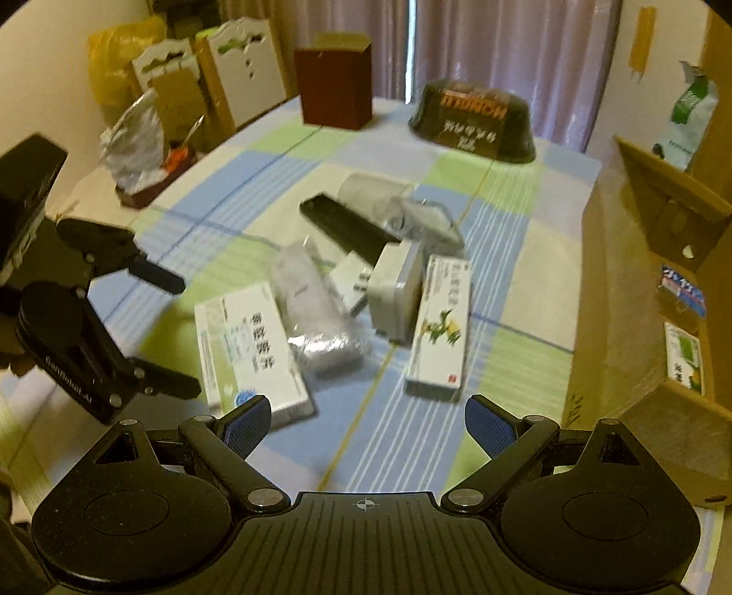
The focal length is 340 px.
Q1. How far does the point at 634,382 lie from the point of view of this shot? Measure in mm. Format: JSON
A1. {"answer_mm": 133}

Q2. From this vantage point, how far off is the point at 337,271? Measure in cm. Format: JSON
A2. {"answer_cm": 30.4}

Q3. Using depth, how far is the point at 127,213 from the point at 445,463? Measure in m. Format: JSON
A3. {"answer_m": 1.132}

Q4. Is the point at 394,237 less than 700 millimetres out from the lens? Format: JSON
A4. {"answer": true}

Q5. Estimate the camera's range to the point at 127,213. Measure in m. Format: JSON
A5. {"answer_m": 0.869}

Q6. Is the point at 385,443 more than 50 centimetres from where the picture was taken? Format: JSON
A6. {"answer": false}

